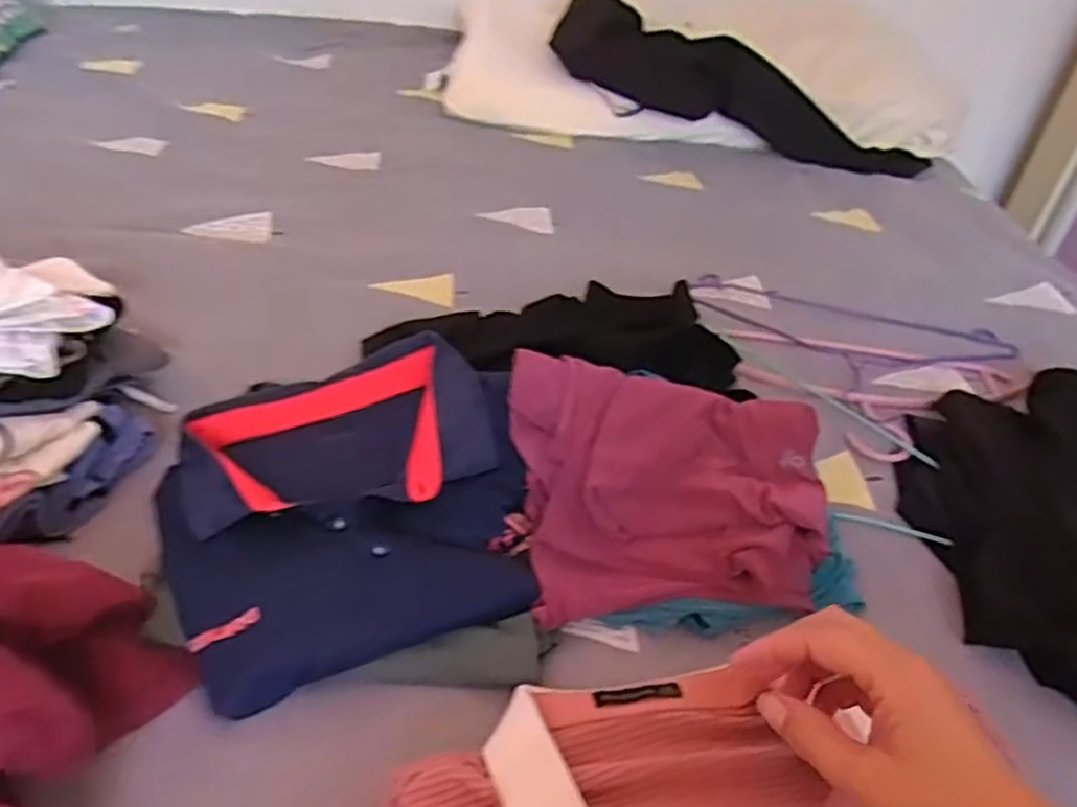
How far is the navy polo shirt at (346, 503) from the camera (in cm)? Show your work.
Edge pixels: (165, 578), (520, 460)
Physical size: about 26.8 cm
Size in the image = sqrt((520 - 165)^2 + (578 - 460)^2) = 374 px
Focal length: about 790 px
Depth = focal length * physical size / size in the image = 790 * 26.8 / 374 = 56.6 cm
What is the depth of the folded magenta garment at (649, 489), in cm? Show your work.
Edge pixels: (524, 503), (826, 501)
Physical size: about 22.0 cm
Size in the image = sqrt((826 - 524)^2 + (503 - 501)^2) = 302 px
Depth = focal length * physical size / size in the image = 790 * 22.0 / 302 = 57.5 cm
